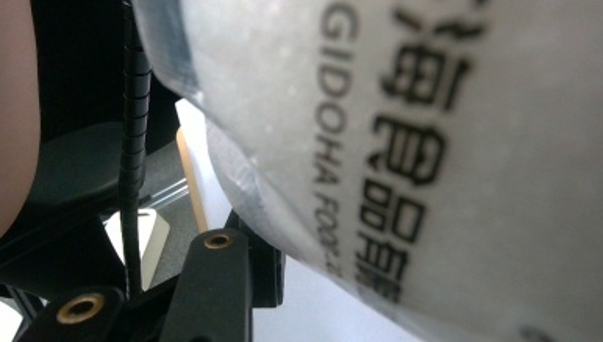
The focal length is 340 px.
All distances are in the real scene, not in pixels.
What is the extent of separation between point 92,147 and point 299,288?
18.6 centimetres

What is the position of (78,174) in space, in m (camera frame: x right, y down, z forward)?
(-0.155, 0.002, 0.236)

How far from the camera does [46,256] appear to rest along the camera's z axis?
24.1cm

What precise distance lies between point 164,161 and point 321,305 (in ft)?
4.34

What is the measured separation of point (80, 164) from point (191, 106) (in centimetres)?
14.3

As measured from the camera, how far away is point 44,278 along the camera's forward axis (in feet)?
0.83

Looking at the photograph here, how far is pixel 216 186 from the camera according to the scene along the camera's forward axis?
27.9cm

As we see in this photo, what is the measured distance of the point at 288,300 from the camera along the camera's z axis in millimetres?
205

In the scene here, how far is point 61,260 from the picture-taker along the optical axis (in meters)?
0.25

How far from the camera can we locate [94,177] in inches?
9.15

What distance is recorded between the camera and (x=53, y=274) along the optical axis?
25.4 cm

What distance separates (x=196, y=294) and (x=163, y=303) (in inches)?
0.69

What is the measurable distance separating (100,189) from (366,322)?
7.38 inches

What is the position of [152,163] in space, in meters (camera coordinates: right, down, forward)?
(-0.616, -0.032, 1.408)

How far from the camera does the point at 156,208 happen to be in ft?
4.07

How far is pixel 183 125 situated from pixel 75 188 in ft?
0.46

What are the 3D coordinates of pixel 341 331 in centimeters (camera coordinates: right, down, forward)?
(2.2, 8.8, 18.5)

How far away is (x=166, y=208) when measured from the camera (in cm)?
122.7
